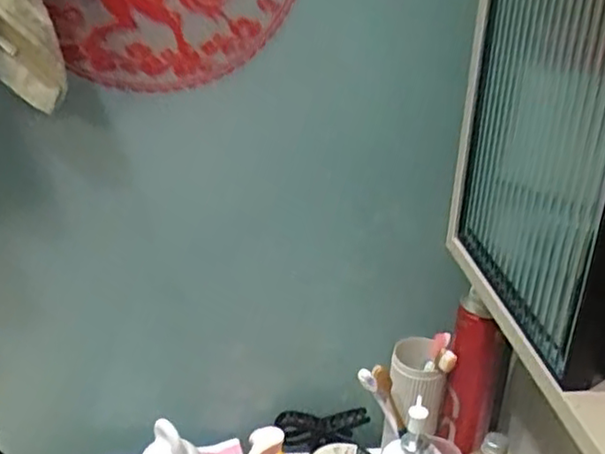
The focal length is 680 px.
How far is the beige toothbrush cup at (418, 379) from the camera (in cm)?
73.9
